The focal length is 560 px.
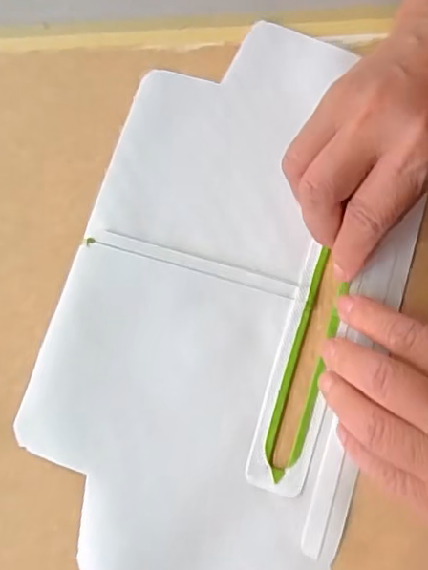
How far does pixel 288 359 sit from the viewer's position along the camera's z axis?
11.56 inches

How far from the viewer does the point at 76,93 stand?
32.4 centimetres

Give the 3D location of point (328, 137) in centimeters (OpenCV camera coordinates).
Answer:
(5.3, -6.9, 24.9)

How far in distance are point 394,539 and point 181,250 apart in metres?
0.179

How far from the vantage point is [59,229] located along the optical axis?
0.319 metres

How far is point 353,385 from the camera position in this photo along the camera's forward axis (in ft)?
0.848

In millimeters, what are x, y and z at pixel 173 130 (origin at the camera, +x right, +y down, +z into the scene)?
(-23, -88, 313)

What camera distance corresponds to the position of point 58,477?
307mm

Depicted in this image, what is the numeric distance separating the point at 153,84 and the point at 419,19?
151mm

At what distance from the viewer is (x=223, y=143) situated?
0.309 metres

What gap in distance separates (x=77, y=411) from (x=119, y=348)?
0.037m

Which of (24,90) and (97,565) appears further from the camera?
(24,90)

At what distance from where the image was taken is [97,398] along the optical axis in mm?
305

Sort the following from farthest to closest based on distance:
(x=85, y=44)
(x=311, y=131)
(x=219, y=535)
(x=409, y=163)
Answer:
(x=85, y=44) → (x=219, y=535) → (x=311, y=131) → (x=409, y=163)

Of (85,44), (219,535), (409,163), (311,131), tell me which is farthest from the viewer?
(85,44)

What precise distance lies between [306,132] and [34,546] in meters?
0.245

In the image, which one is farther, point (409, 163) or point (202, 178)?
point (202, 178)

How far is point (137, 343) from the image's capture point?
30.4 cm

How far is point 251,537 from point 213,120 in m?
0.217

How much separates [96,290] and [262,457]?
122mm

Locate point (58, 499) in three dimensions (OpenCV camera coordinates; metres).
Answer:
(-0.076, 0.105, 0.306)

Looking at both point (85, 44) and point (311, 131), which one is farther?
point (85, 44)

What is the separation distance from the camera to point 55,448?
307 millimetres
